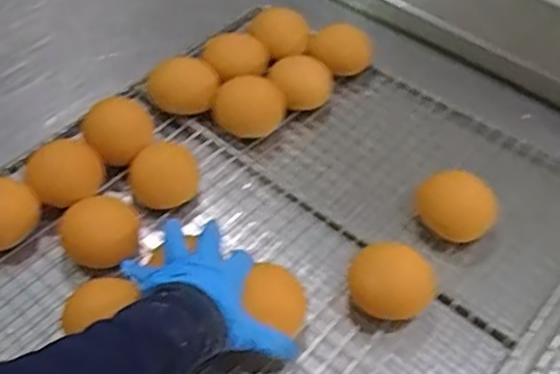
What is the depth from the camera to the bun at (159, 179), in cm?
71.3
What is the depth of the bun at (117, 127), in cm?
73.3
